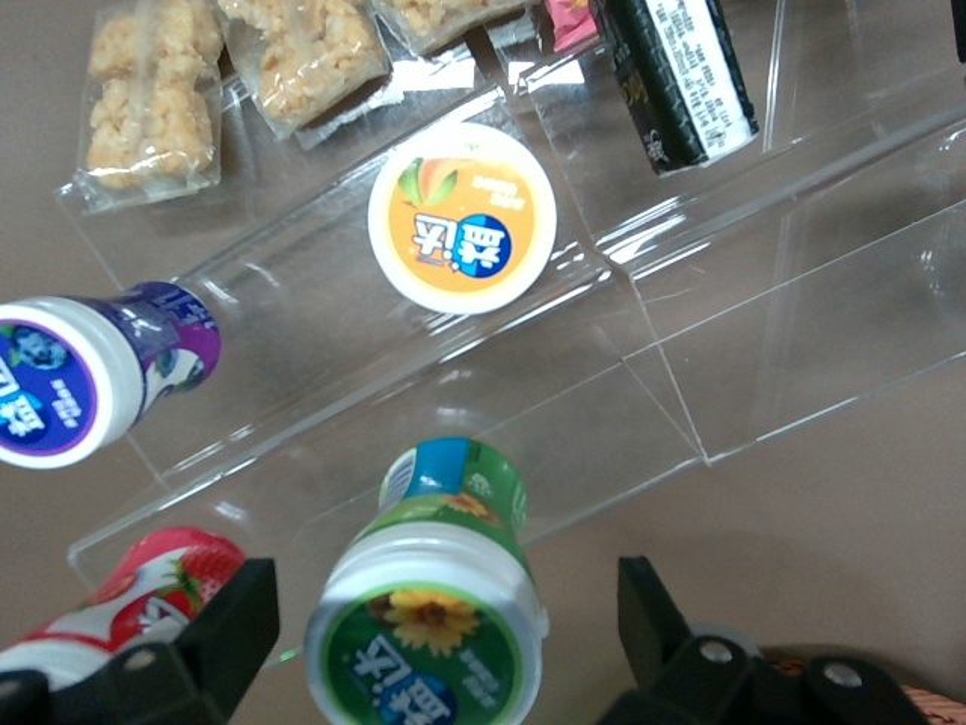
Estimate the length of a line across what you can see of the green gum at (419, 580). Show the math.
Physical size ≈ 4.8 cm
Endpoints: (326, 580), (533, 580)
Size in pixels = 533 - 326 = 207 px
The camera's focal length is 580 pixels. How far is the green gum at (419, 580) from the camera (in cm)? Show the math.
Depth = focal length * physical size / size in pixels = 580 * 4.8 / 207 = 13.4 cm
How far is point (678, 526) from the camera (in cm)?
37.3
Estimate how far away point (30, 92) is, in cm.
32.4
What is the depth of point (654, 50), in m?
0.183
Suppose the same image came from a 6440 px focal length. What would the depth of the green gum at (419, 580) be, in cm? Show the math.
Depth = focal length * physical size / size in pixels = 6440 * 4.8 / 207 = 149.3 cm
